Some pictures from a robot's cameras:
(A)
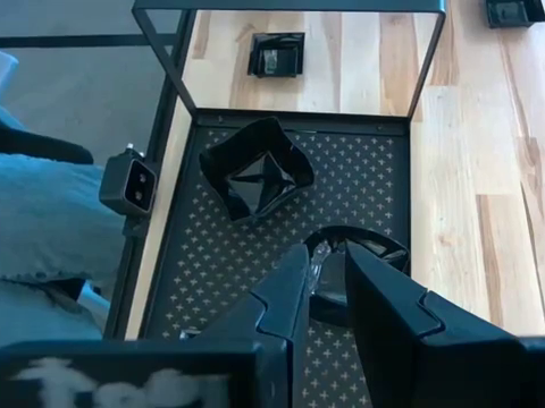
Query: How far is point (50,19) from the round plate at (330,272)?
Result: Measured in 3D, the distance from point (50,19) to the round plate at (330,272) is 205.4 cm.
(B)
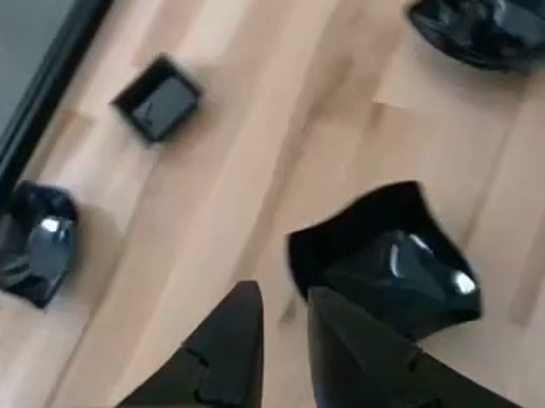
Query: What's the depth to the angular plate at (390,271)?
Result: The photo places the angular plate at (390,271) at a depth of 31.9 cm.
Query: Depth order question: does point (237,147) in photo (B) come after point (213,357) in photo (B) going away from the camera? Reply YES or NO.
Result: YES
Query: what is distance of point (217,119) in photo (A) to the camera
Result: In camera coordinates, point (217,119) in photo (A) has a depth of 41.1 cm.
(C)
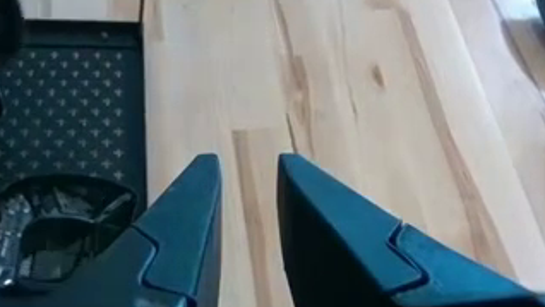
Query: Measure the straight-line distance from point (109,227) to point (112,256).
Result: Taking depth into account, point (109,227) and point (112,256) are 29.4 cm apart.
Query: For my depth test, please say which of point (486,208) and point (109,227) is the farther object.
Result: In this photo, of point (486,208) and point (109,227), the more distant one is point (486,208).
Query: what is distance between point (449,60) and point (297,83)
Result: Measured point to point, point (449,60) and point (297,83) are 14.2 cm apart.
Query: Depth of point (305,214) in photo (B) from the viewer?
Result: The distance from the camera to point (305,214) in photo (B) is 35.3 cm.
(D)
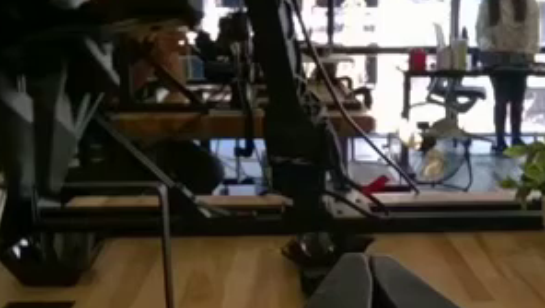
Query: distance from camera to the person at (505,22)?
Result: The person at (505,22) appears at a camera distance of 407.2 cm.
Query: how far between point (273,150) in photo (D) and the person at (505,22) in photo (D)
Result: The person at (505,22) in photo (D) lies at a distance from point (273,150) in photo (D) of about 381.4 cm.
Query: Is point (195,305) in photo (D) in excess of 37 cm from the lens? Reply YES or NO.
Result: YES
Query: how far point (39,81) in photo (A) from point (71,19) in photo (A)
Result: Straight-line distance, point (39,81) in photo (A) to point (71,19) in photo (A): 37.1 cm.
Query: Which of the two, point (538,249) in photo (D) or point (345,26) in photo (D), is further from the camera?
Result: Depth comparison of point (538,249) in photo (D) and point (345,26) in photo (D): the farther is point (345,26) in photo (D).
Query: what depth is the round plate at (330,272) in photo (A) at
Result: Seen from the camera, the round plate at (330,272) in photo (A) lies at a depth of 31.1 cm.
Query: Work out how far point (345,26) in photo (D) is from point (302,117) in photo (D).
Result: The 3D distance between point (345,26) in photo (D) and point (302,117) in photo (D) comes to 387.0 cm.
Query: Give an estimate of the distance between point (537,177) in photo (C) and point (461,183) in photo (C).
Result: The vector from point (537,177) in photo (C) to point (461,183) in photo (C) has a length of 6.6 cm.
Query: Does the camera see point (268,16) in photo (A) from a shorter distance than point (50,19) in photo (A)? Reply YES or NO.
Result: YES
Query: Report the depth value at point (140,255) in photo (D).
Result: The scene depth at point (140,255) in photo (D) is 71.6 cm.
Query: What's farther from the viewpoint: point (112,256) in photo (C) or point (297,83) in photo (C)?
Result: Comparing point (112,256) in photo (C) with point (297,83) in photo (C), the object at greater depth is point (297,83) in photo (C).
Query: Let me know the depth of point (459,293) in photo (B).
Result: Seen from the camera, point (459,293) in photo (B) lies at a depth of 29.0 cm.
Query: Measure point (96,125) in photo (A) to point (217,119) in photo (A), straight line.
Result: Point (217,119) in photo (A) lies at a distance from point (96,125) in photo (A) of about 127.4 cm.
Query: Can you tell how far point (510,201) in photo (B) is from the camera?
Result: The scene depth at point (510,201) in photo (B) is 31.4 cm.
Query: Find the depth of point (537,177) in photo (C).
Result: The camera sees point (537,177) in photo (C) at a depth of 46.1 cm.
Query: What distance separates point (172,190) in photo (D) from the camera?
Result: Point (172,190) in photo (D) is at a depth of 77.6 cm.
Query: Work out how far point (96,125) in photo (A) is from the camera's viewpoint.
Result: The camera's distance to point (96,125) in photo (A) comes out to 149.6 cm.
